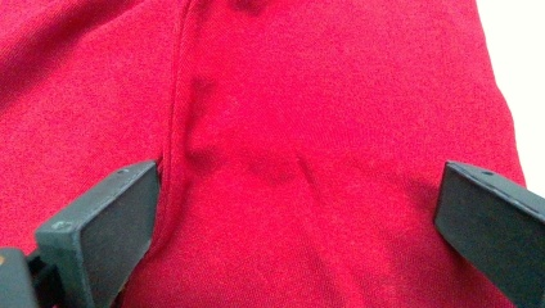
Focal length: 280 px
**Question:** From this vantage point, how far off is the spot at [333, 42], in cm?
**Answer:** ~11.7 centimetres

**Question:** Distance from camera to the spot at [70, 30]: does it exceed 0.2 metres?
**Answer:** no

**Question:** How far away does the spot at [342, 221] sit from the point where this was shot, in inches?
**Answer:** ~3.5 inches

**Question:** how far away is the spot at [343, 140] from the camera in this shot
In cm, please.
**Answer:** ~9.5 centimetres

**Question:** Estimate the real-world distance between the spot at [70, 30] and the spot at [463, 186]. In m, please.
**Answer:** ~0.149 metres

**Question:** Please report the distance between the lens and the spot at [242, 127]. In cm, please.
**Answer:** ~9.7 centimetres

